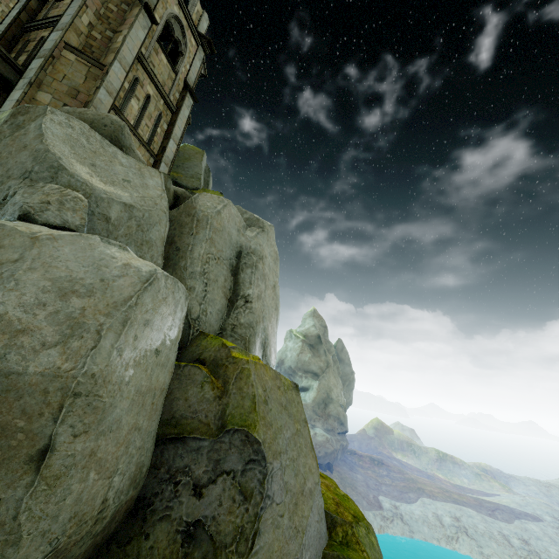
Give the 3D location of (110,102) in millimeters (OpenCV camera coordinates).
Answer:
(-7223, -7559, 11945)

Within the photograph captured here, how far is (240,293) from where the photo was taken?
494 inches

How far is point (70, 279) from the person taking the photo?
186 inches

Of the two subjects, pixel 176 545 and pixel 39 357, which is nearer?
pixel 39 357

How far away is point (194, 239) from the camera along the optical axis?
1095 cm

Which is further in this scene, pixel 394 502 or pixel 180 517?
pixel 394 502

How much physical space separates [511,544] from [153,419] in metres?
52.3

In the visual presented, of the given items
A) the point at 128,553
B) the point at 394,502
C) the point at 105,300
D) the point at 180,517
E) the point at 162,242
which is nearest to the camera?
the point at 105,300

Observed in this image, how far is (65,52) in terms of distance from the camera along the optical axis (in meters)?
11.3

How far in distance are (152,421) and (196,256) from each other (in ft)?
20.5

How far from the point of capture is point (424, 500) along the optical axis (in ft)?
134

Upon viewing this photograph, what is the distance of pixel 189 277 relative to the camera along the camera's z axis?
10.5m

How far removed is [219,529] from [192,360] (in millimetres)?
4415

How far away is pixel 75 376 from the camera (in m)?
3.94

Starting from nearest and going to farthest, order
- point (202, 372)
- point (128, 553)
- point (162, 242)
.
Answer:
point (128, 553) < point (202, 372) < point (162, 242)

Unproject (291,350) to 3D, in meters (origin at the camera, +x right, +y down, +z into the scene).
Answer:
(2.56, 15.43, 60.59)

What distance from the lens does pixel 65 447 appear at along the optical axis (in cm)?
392

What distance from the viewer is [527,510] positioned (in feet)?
139

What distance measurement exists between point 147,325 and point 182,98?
16.9m

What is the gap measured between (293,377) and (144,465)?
54238 mm

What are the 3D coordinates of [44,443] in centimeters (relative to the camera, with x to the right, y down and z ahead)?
(-315, 219, 374)

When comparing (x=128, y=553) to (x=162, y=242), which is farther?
(x=162, y=242)

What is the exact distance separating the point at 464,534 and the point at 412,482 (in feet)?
36.0
